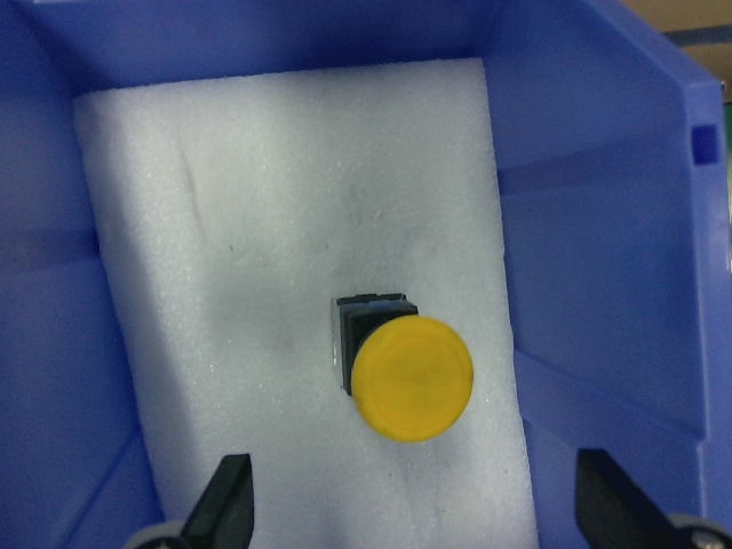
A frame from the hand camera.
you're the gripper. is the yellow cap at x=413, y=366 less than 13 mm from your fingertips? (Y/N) N
